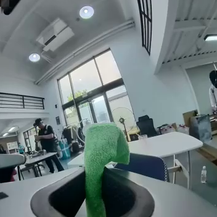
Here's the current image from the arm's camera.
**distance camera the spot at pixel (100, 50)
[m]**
Approx. 4.245 meters.

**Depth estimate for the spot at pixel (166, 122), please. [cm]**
Approx. 309.1 centimeters.

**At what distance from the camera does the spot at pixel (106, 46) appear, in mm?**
Approx. 4088 millimeters.

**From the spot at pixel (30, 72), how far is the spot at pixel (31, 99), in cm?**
Approx. 167.1 centimeters.

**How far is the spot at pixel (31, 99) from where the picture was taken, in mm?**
Approx. 4261 millimeters.

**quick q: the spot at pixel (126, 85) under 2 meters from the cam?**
No.

